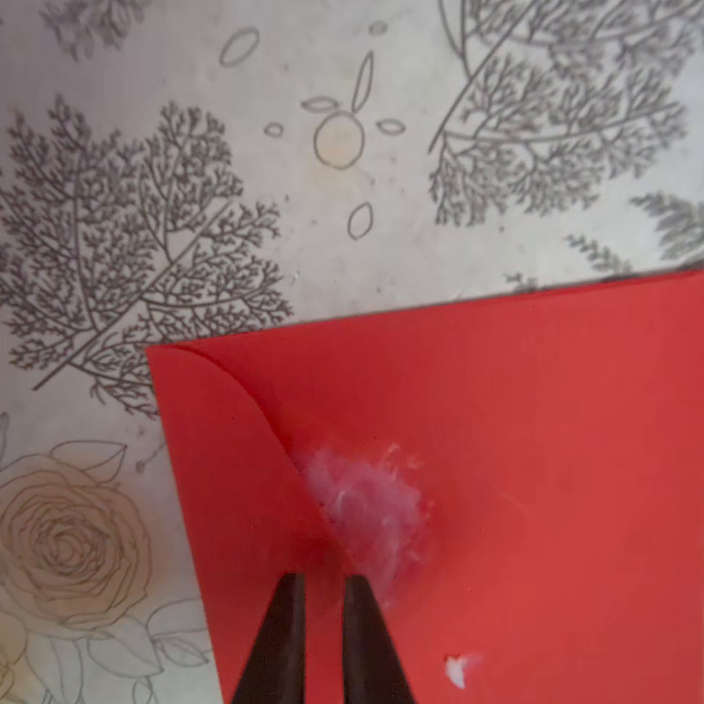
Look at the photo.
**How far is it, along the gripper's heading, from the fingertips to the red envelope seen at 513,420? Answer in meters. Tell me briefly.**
0.013 metres forward.

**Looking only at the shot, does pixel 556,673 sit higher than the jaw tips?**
No.

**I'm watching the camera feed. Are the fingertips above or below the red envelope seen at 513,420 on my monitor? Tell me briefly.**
In the picture, the fingertips are below the red envelope seen at 513,420.

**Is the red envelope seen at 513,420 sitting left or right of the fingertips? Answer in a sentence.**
Pretty sure it's right.

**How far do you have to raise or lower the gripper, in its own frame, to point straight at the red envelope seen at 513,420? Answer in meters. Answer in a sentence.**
Jog 0.029 metres up.

